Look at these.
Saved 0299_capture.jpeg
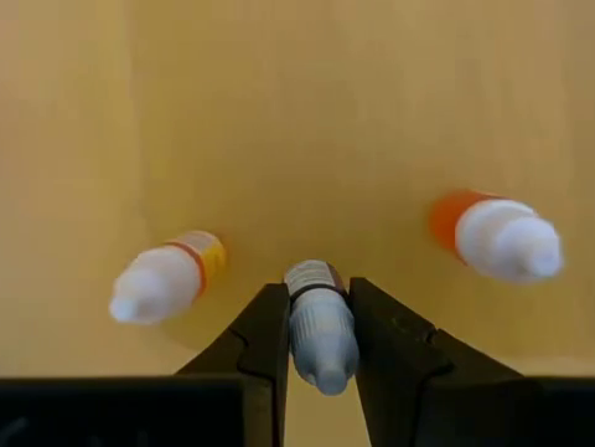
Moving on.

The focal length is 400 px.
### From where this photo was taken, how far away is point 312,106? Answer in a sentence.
Seen from the camera, point 312,106 lies at a depth of 0.120 m.

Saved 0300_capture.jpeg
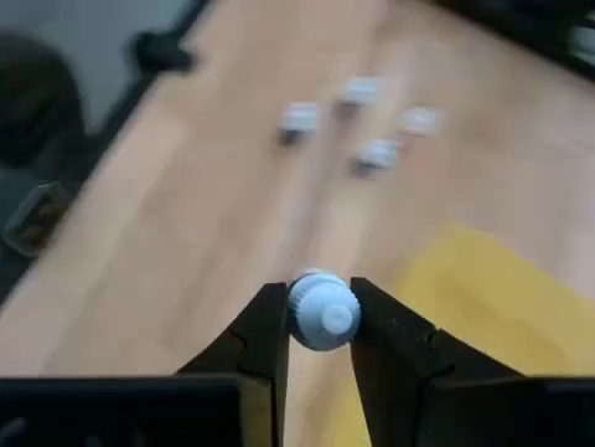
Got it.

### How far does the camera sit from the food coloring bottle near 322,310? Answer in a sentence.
From where the picture was taken, the food coloring bottle near 322,310 is about 0.088 m away.

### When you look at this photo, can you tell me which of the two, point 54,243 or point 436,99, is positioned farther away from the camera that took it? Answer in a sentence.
For point 54,243 versus point 436,99, the deeper object is point 436,99.

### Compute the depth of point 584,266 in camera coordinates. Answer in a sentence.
The distance from the camera to point 584,266 comes out to 0.391 m.

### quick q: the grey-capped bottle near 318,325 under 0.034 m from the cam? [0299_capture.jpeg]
no

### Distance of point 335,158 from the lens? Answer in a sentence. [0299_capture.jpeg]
The distance from the camera to point 335,158 comes out to 0.121 m.

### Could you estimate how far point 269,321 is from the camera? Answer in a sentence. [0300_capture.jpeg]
Point 269,321 has a depth from the camera of 0.076 m.

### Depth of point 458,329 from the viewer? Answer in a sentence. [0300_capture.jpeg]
The distance from the camera to point 458,329 is 0.332 m.

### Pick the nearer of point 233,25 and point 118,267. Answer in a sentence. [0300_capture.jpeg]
Weighing point 233,25 against point 118,267 for camera distance, the nearer is point 118,267.

